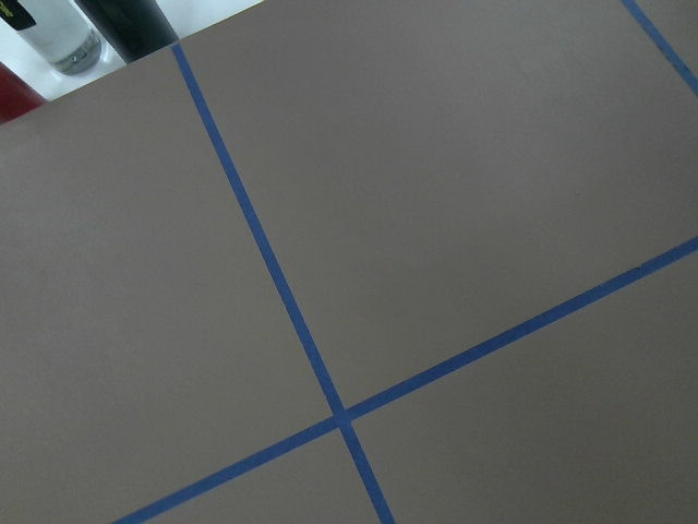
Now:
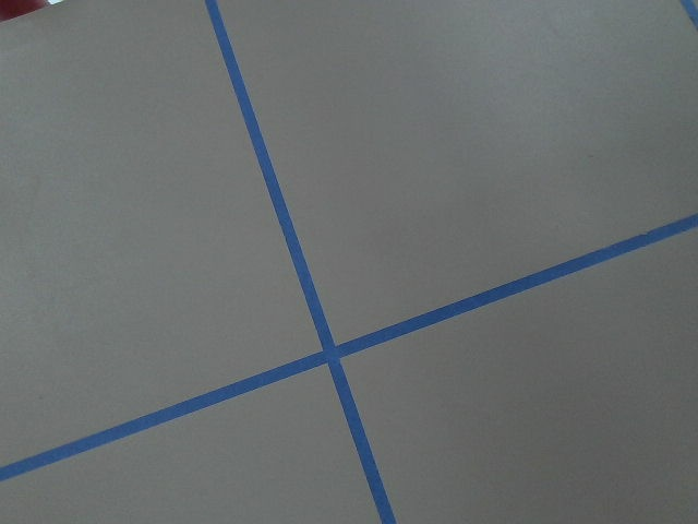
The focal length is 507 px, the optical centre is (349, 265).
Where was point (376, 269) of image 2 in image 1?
[378, 328]
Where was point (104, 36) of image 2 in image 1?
[96, 128]
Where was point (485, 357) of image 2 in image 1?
[495, 406]
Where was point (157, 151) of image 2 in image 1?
[155, 233]
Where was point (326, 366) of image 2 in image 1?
[338, 430]
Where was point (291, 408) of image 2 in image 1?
[308, 477]
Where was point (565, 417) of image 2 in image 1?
[582, 460]
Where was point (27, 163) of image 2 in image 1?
[33, 258]
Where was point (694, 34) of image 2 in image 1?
[663, 62]
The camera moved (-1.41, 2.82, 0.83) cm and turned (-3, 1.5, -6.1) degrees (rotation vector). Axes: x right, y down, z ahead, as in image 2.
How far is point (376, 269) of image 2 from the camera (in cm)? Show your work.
In image 1: (378, 328)
Lens distortion: small
Without the rotation = (378, 328) rotated by (3, -1.5, 6.1) degrees = (359, 303)
Shift in y = 303 - 269 = 34 px
Pixels from centre = 303 - 265 = 38 px
Depth = (focal length · move down - pixels from centre · move ahead) / shift = (507 · 2.82 - 38 · 0.83) / 34 = (1429.74 - 31.54) / 34 = 1398.2 / 34 = 41.1 cm
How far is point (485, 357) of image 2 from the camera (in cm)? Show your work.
In image 1: (495, 406)
Lens distortion: small
Without the rotation = (495, 406) rotated by (3, -1.5, 6.1) degrees = (465, 391)
Shift in y = 391 - 357 = 34 px
Pixels from centre = 391 - 265 = 126 px
Depth = (focal length · move down - pixels from centre · move ahead) / shift = (507 · 2.82 - 126 · 0.83) / 34 = (1429.74 - 104.58) / 34 = 1325.16 / 34 = 39.0 cm
